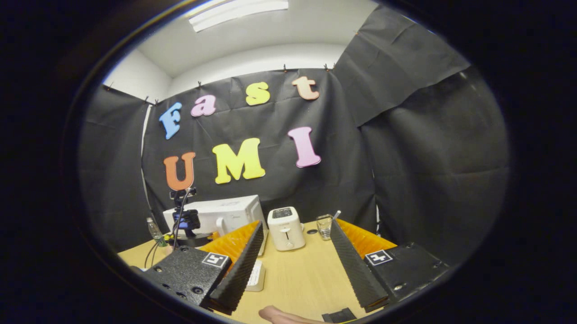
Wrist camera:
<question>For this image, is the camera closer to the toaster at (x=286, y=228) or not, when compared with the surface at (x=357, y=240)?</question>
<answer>No.</answer>
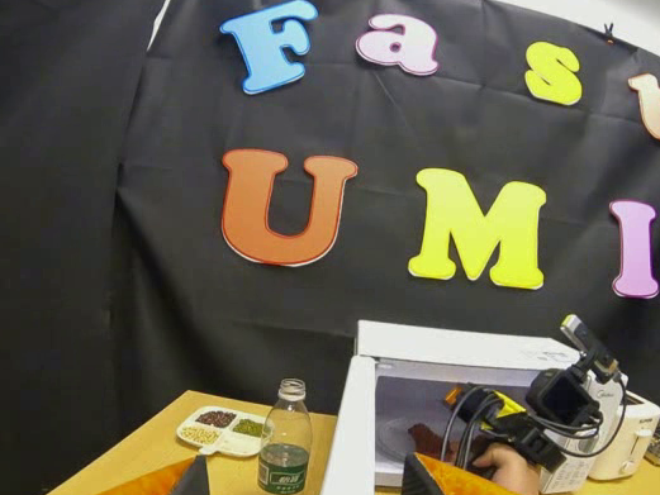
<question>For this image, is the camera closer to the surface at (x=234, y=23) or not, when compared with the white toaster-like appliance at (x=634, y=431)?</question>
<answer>No.</answer>
